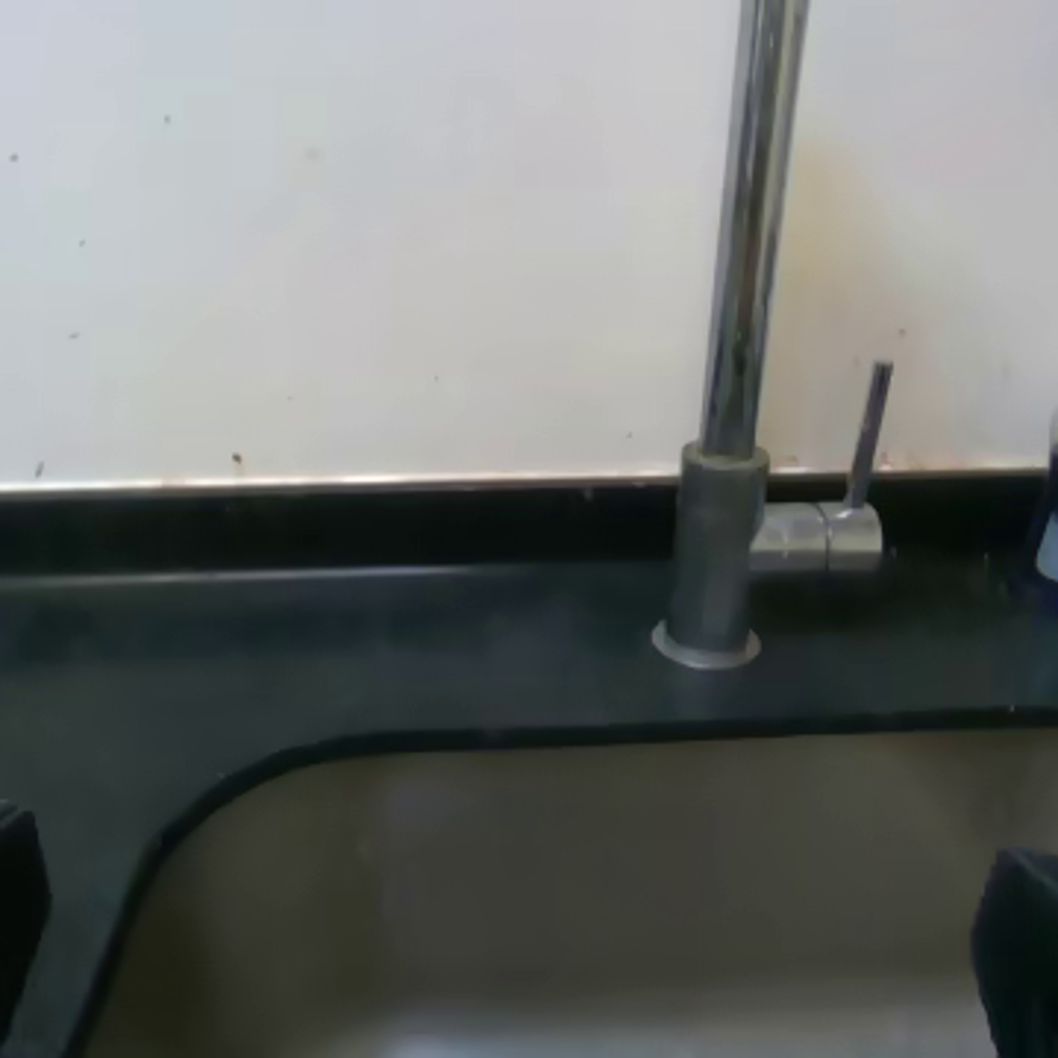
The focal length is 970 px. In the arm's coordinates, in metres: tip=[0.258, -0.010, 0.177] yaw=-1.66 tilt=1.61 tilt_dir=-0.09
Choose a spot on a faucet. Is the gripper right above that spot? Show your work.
Faucet: at (753, 324)
Where the gripper would land: below the image
Gap right in the image ≈ 0.093 m
Gap up in the image ≈ 0.317 m
Image right, in the arm's axes = (cos(yaw), sin(yaw)) = (cos(-1.66), sin(-1.66)) = (-0.089, -0.996)
Image up, in the arm's axes = (-sin(yaw), cos(yaw)) = (0.996, -0.089)
Move = gap right × image right + gap up × image up = 0.093 × (-0.089, -0.996) + 0.317 × (0.996, -0.089) = (0.307, -0.121) m
New position = tip + move = (0.258, -0.010) + (0.307, -0.121) = (0.565, -0.131) m
Distance to move = √(0.307² + (-0.121)²) = 0.330 m
Lined up (within 0.02 m)? 0.330 ≥ 0.02, so no
